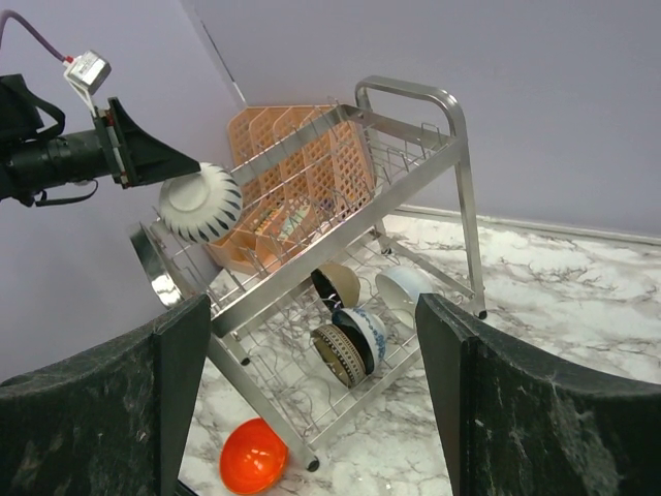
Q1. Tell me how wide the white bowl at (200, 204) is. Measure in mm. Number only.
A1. 102

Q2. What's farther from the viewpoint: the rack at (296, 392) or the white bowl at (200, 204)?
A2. rack

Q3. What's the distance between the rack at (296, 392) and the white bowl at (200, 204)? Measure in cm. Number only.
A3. 40.8

